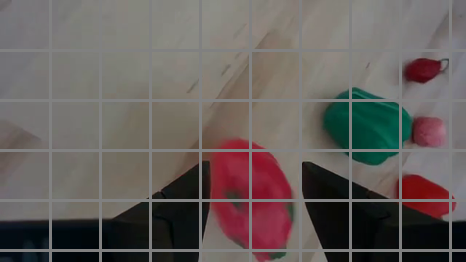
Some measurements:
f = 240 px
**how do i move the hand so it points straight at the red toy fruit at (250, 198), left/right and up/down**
Adjust 2mm left and 16mm down.

